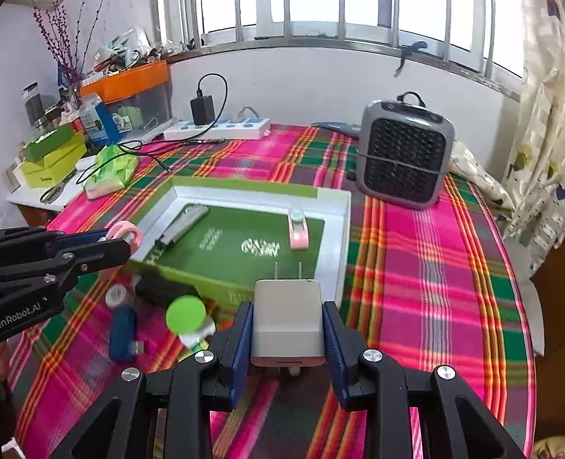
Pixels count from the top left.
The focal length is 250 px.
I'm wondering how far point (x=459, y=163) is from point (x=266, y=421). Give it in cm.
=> That's roughly 48.9 centimeters.
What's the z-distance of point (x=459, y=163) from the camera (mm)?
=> Point (x=459, y=163) sits about 367 millimeters away.
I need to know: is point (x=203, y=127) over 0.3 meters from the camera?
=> yes
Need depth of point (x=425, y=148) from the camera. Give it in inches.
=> 9.5 inches from the camera.
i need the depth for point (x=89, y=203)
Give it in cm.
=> Looks like 35.9 centimeters.
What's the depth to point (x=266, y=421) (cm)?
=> The camera is 13.5 centimeters from point (x=266, y=421).
